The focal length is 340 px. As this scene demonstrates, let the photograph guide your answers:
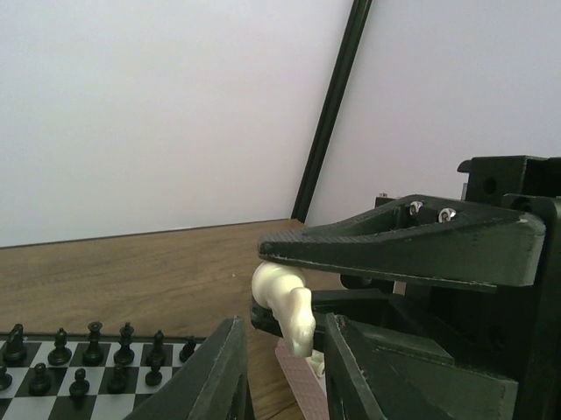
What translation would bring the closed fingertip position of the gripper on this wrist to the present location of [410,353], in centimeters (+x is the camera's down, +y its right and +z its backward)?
(0.7, 3.7, -0.6)

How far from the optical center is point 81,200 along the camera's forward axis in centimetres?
56.2

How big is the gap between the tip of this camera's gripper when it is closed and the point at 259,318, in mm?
19

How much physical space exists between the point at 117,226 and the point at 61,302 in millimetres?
224

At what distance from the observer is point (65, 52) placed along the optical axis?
46.6 cm

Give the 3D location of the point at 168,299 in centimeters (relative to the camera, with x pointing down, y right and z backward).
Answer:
(12.0, -16.0, -47.4)

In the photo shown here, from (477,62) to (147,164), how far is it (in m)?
0.619

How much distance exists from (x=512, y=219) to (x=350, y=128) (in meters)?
0.761

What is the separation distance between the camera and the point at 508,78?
0.579 metres

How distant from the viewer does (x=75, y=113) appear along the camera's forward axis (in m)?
0.504

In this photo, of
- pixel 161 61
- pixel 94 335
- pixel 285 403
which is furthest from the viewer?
pixel 161 61

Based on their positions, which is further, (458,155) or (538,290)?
(458,155)

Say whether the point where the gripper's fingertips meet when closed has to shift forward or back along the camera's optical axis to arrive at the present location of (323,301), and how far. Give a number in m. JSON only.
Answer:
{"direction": "forward", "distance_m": 0.034}

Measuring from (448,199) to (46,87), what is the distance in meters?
0.544

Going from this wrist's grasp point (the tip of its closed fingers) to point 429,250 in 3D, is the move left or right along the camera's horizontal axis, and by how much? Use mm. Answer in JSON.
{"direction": "right", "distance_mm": 41}

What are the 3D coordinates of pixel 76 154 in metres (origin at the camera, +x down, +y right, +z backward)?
(-0.091, -0.322, -0.528)

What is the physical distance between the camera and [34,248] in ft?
1.650

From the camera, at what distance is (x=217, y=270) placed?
57.2 centimetres

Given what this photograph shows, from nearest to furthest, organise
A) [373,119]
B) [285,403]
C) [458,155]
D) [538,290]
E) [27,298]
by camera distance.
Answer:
[538,290] < [285,403] < [27,298] < [458,155] < [373,119]

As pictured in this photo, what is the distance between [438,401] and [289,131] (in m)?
0.745

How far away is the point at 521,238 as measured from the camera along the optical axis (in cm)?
9.1

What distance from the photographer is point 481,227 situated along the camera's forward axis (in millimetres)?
94

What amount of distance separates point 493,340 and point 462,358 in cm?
1.4

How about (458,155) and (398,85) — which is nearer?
(458,155)

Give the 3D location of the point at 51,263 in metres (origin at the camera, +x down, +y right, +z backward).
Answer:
(0.072, -0.328, -0.479)

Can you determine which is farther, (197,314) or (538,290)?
(197,314)

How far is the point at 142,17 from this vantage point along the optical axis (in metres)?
0.509
